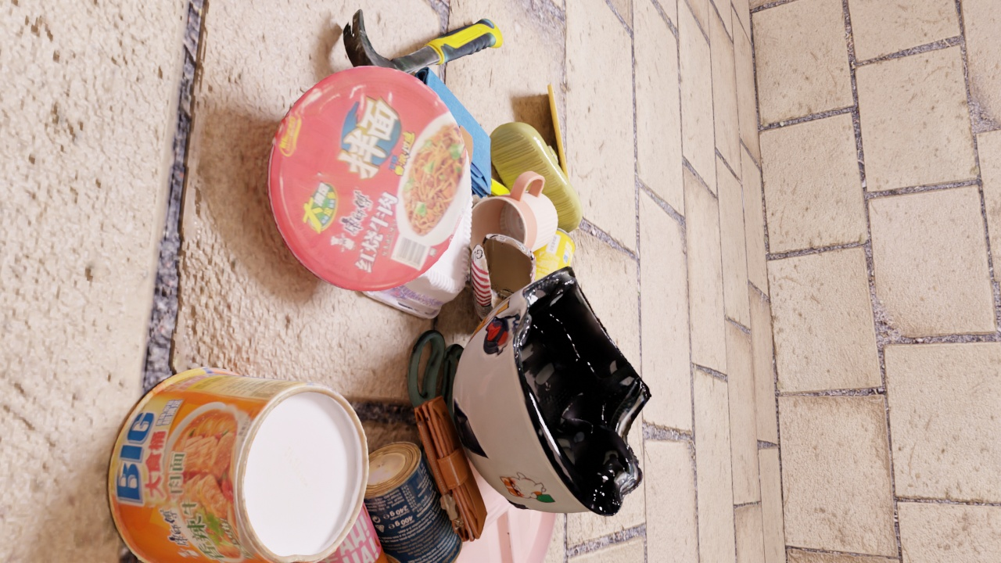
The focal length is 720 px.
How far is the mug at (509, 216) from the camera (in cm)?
89.5
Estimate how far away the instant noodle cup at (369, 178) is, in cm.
63.9
